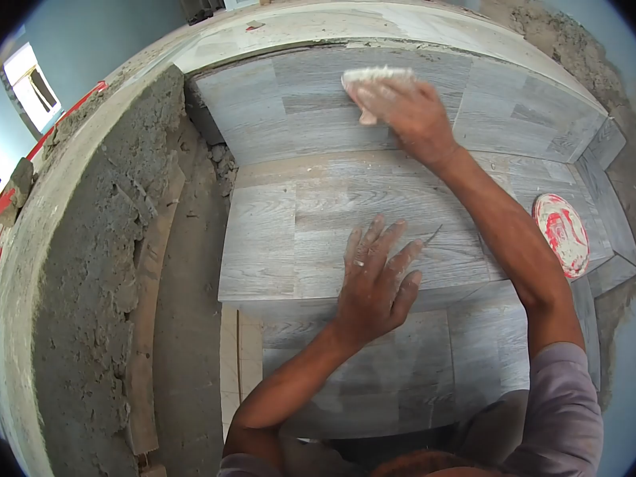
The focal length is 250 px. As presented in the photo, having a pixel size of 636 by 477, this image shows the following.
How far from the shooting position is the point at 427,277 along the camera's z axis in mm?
307

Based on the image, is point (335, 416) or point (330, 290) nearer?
point (330, 290)

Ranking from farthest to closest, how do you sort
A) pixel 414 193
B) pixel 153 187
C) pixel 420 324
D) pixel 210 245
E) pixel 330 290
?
pixel 420 324 → pixel 210 245 → pixel 414 193 → pixel 330 290 → pixel 153 187

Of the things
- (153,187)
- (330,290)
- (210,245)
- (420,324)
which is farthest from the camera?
(420,324)

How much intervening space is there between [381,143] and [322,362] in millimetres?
366

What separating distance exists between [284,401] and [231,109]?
0.43m

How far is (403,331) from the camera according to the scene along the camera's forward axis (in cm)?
45.9

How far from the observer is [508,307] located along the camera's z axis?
1.426ft

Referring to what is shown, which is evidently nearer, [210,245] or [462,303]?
[210,245]

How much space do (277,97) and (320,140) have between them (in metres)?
0.11

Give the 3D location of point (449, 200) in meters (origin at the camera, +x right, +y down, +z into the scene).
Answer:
(0.216, -0.065, 0.357)

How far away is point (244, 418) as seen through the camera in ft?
0.88

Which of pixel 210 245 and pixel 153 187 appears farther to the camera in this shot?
pixel 210 245

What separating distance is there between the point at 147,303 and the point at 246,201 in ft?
0.81

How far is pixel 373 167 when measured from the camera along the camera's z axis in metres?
0.40

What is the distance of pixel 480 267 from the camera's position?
0.30 meters

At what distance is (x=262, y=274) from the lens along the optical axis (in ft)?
1.11

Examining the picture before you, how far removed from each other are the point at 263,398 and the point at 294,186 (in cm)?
33.2

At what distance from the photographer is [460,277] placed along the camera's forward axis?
0.979 feet

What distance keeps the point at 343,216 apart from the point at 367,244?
0.11m

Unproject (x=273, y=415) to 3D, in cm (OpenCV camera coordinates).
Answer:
(-6.3, 24.0, 26.6)

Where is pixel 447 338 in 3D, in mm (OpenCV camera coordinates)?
(275, 210, 435)

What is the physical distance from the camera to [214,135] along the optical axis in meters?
0.40
